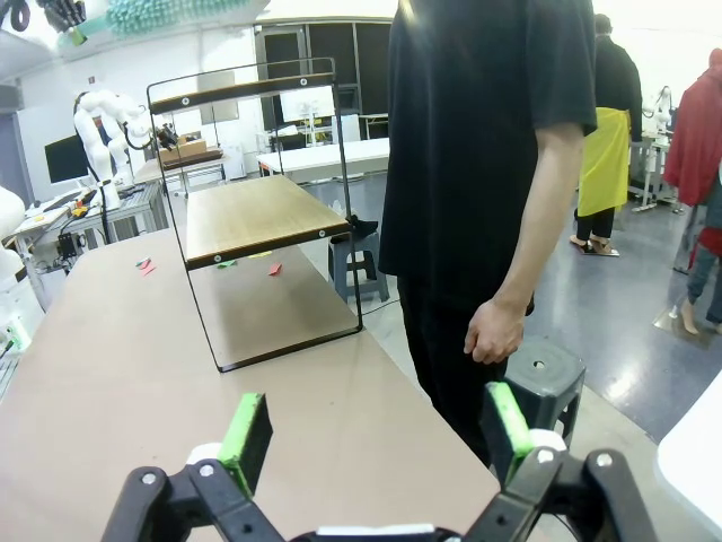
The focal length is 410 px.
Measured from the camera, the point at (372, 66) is 727cm away.
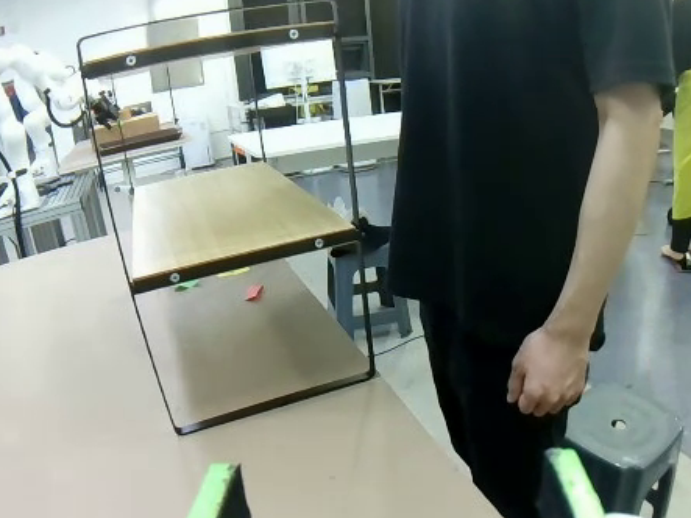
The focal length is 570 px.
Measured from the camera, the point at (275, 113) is 586cm away.
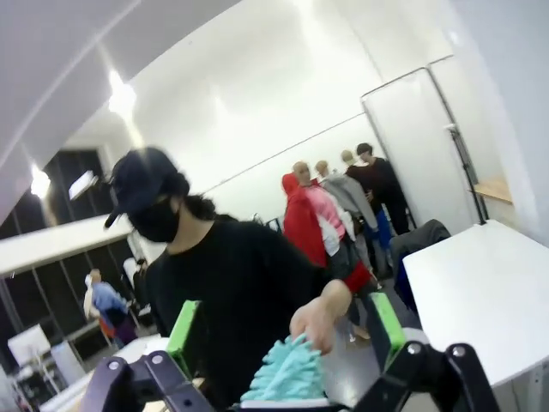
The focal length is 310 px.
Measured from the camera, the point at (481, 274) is 99cm away.
